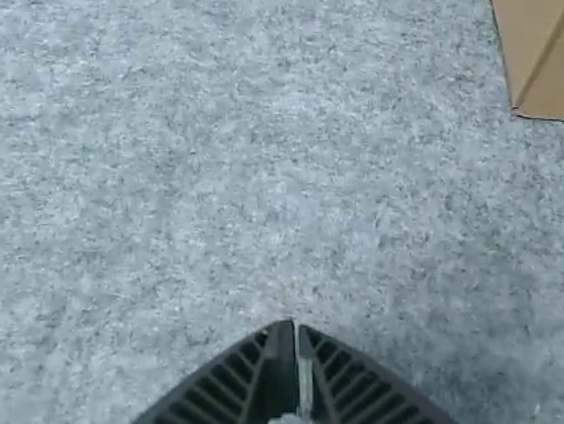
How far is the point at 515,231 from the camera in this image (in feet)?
0.674

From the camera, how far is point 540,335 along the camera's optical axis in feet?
0.611

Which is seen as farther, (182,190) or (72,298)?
(182,190)

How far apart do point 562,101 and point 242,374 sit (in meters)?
0.174

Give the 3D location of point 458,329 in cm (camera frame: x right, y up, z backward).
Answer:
(5.7, -3.8, -18.7)

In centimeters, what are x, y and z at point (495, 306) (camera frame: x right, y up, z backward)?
(7.0, -3.1, -19.1)

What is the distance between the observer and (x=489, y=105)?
0.235m

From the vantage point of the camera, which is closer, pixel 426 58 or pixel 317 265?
pixel 317 265

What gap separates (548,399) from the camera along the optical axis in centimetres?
17.6

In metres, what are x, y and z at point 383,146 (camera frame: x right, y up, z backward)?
(0.038, 0.025, -0.223)

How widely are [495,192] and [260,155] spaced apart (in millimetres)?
87

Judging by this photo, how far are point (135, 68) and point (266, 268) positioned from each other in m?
0.098

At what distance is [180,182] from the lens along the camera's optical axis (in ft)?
0.693

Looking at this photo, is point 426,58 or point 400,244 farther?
point 426,58

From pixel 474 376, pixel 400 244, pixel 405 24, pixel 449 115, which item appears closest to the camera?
pixel 474 376

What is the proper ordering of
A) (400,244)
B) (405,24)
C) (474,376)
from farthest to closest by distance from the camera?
1. (405,24)
2. (400,244)
3. (474,376)

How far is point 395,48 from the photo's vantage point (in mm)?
249

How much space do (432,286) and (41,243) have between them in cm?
12.7

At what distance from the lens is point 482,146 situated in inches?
8.85

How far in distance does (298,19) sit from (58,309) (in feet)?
0.490

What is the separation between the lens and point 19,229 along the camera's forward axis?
0.657 feet

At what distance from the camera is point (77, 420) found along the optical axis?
170 mm

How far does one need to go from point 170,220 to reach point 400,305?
0.081 metres
